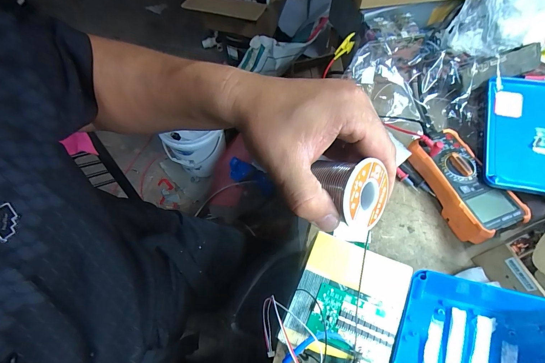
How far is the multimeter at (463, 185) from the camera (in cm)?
41.5
